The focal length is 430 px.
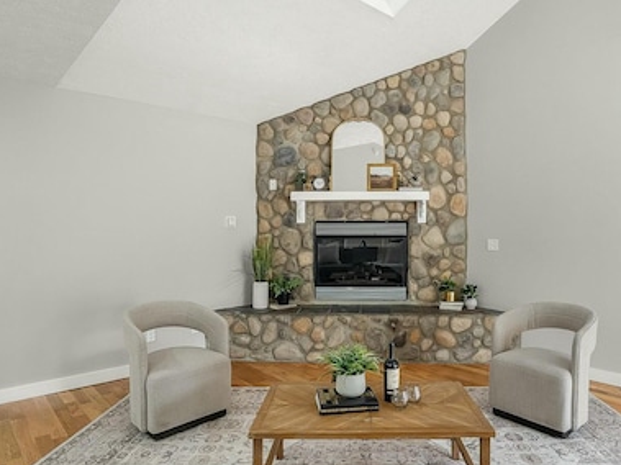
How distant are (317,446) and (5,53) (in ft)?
10.5

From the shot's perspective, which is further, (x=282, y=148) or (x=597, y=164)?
(x=282, y=148)

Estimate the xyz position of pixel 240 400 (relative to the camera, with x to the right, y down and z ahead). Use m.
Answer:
(-0.50, 1.24, 3.28)

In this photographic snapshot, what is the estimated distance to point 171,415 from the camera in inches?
107

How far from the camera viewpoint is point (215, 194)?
4.45 m

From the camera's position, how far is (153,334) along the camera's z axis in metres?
3.93

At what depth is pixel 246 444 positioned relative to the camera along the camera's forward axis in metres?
2.60

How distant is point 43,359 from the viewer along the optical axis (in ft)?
11.6

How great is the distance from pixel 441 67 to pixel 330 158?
151 cm

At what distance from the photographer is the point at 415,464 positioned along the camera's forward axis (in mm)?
2310

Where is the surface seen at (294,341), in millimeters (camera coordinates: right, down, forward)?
(-131, 1057, 4250)

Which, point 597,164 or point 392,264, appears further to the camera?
point 392,264

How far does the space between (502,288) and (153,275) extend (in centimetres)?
326

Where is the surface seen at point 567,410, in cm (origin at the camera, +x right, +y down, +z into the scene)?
(154, 106, 242)

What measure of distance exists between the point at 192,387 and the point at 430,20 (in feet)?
11.5

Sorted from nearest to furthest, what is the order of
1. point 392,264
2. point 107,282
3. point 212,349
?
point 212,349 → point 107,282 → point 392,264

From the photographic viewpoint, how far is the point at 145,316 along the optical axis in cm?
313

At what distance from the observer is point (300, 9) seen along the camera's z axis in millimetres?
3250

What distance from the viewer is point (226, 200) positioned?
4.52m

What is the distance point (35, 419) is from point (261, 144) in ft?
9.89

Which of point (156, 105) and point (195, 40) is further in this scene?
point (156, 105)

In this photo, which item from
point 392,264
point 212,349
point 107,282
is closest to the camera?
point 212,349

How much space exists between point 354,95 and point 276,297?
2.28 m
